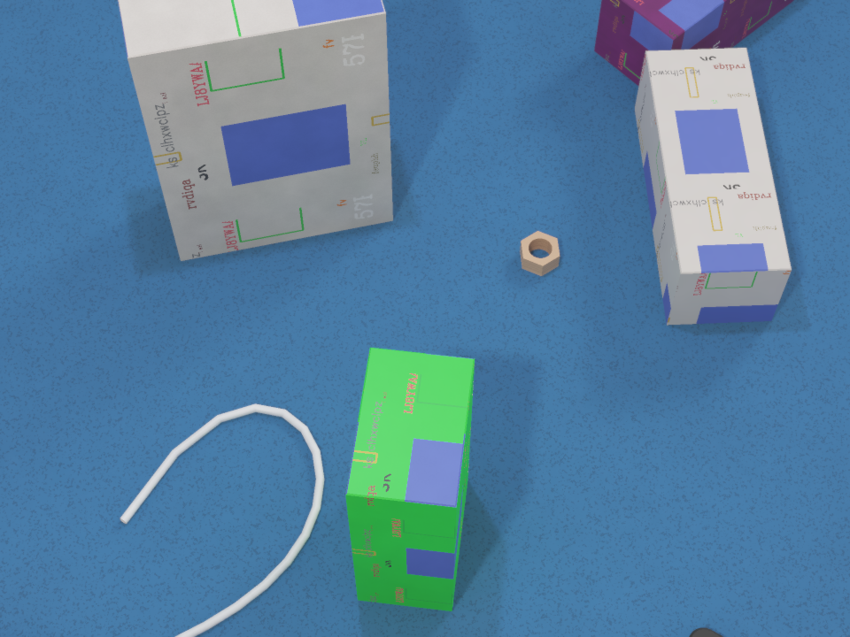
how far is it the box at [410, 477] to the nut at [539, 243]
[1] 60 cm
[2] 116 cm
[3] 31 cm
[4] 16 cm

3

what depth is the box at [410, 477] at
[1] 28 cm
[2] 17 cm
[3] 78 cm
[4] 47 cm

3

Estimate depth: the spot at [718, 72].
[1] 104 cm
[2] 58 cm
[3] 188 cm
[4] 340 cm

1

